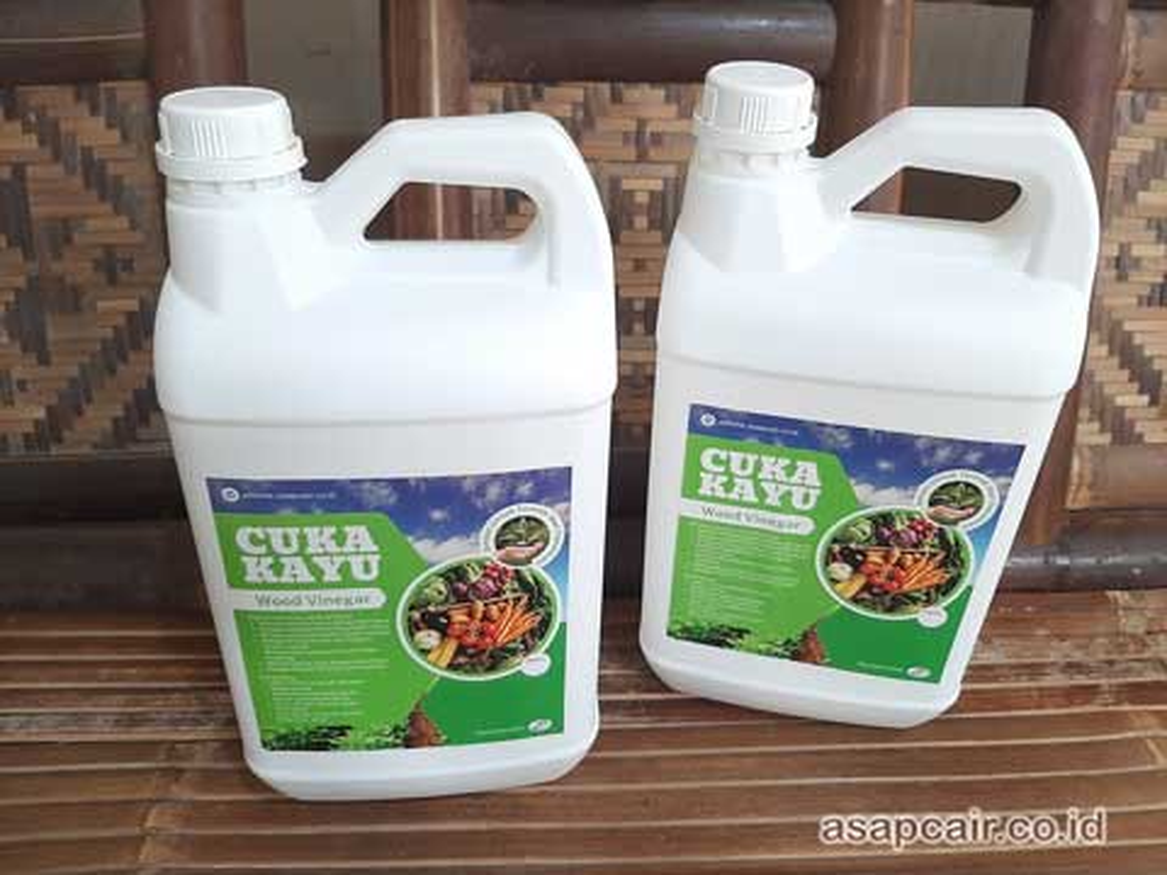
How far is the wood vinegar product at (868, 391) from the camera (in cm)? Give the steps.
Edge pixels: (910, 107), (806, 717)
True size ≈ 31.1 cm
Size in pixels = √((910 − 806)² + (717 − 107)²) = 619 px
Focal length ≈ 910 px
Distance from the camera = focal length × true size ÷ size in pixels = 910 × 31.1 ÷ 619 = 45.7 cm
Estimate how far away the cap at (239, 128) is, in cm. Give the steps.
Edge pixels: (155, 145), (303, 145)
True size ≈ 5.6 cm
Size in pixels = 303 − 155 = 148 px
Distance from the camera = focal length × true size ÷ size in pixels = 910 × 5.6 ÷ 148 = 34.4 cm
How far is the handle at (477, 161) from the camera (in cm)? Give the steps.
Edge pixels: (313, 195), (608, 225)
True size ≈ 11.8 cm
Size in pixels = √((608 − 313)² + (225 − 195)²) = 297 px
Distance from the camera = focal length × true size ÷ size in pixels = 910 × 11.8 ÷ 297 = 36.2 cm
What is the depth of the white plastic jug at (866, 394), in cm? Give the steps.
Edge pixels: (909, 106), (806, 717)
True size ≈ 31.1 cm
Size in pixels = √((909 − 806)² + (717 − 106)²) = 620 px
Distance from the camera = focal length × true size ÷ size in pixels = 910 × 31.1 ÷ 620 = 45.6 cm
